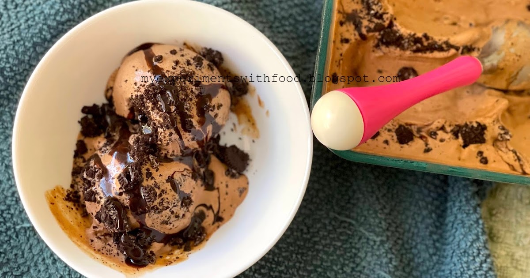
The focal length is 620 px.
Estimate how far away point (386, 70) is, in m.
0.452
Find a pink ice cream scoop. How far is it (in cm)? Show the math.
Location: (382, 103)
Edges: (312, 130), (481, 64)
Size in pixels = sqrt((481 - 312)^2 + (130 - 64)^2) = 181 px
Actual size ≈ 10.7 cm
Depth = focal length * actual size / size in pixels = 620 * 10.7 / 181 = 36.7 cm
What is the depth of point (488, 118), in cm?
44.0
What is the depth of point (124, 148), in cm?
41.5
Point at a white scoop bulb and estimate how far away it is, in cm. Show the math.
Location: (337, 121)
Edges: (325, 93), (349, 148)
Size in pixels = sqrt((349 - 325)^2 + (148 - 93)^2) = 60 px
Actual size ≈ 3.5 cm
Depth = focal length * actual size / size in pixels = 620 * 3.5 / 60 = 36.2 cm
